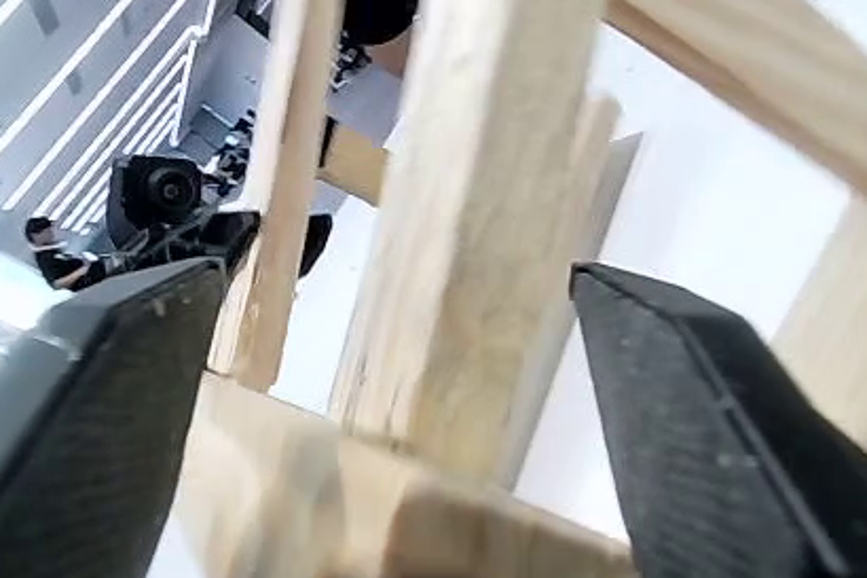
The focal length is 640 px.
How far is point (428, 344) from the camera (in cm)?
9.3
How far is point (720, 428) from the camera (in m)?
0.06
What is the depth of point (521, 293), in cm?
9.7
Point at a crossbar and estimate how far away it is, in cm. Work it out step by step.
Pixel: (766, 30)
Endpoints: (734, 108), (811, 5)
Apparent size = √((811 − 734)² + (108 − 5)²) = 129 px
Real size ≈ 3.1 cm
Distance from the camera = focal length × real size / apparent size = 640 × 3.1 / 129 = 15.4 cm
